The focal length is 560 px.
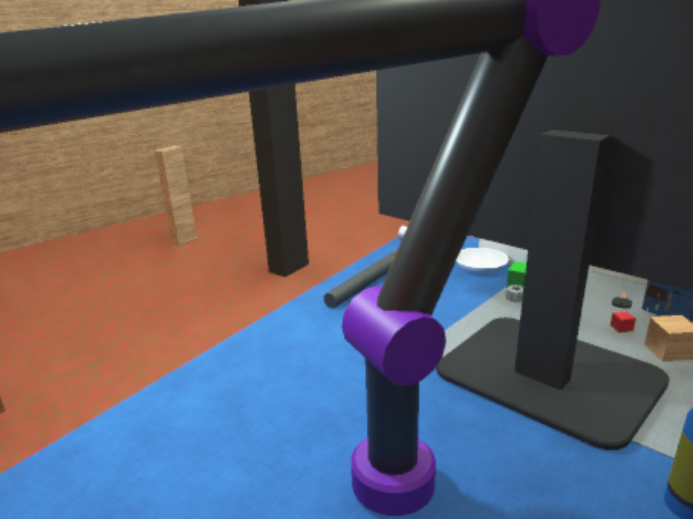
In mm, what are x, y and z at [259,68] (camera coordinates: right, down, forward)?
(-48, -104, 311)

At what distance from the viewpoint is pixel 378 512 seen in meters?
0.475

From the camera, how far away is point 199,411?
620mm

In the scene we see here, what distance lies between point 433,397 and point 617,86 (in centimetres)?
35.8

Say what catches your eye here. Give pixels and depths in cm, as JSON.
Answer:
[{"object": "bowl", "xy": [482, 261], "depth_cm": 95.4}, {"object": "block", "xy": [672, 337], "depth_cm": 65.9}, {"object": "monitor", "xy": [632, 144], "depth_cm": 51.3}]

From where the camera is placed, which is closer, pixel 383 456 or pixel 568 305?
pixel 383 456

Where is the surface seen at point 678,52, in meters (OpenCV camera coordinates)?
(0.268, -0.166, 0.470)

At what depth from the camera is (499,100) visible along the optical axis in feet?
1.298

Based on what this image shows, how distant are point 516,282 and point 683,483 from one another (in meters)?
0.413

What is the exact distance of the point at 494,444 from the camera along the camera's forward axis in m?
0.554

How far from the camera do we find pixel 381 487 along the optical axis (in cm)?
46.5

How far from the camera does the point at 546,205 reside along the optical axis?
0.558 metres

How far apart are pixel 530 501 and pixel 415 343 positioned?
200 millimetres

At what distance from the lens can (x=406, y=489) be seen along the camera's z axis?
0.463m

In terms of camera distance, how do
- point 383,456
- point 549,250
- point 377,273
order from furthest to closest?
1. point 377,273
2. point 549,250
3. point 383,456

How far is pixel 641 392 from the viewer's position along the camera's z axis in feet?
1.980

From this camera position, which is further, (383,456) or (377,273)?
(377,273)

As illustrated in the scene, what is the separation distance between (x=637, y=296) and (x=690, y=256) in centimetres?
34.3
